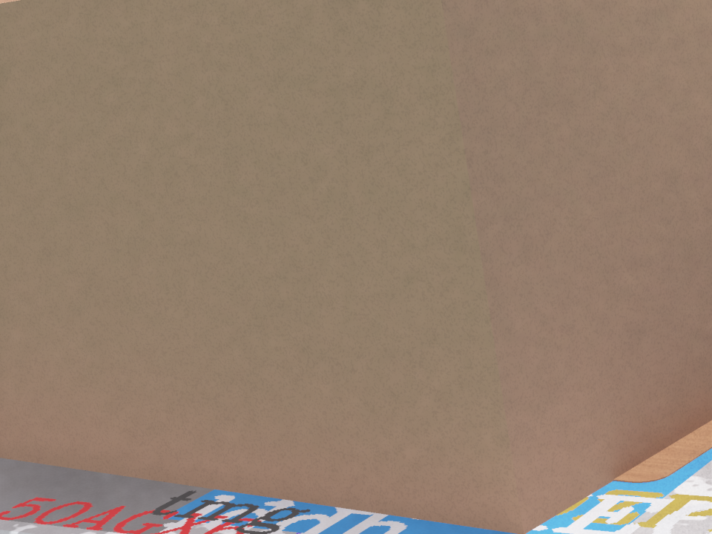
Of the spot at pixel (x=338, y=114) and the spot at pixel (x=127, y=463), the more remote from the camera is the spot at pixel (x=127, y=463).
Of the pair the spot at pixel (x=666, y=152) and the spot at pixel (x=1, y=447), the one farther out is the spot at pixel (x=1, y=447).
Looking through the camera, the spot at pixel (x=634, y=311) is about 53 centimetres away.
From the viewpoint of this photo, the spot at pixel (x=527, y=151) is 49 centimetres away.
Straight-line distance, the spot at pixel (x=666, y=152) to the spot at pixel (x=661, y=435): 9 centimetres.
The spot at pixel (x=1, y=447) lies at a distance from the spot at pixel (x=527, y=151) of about 27 centimetres.
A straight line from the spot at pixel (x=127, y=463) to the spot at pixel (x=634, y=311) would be 19 centimetres long.
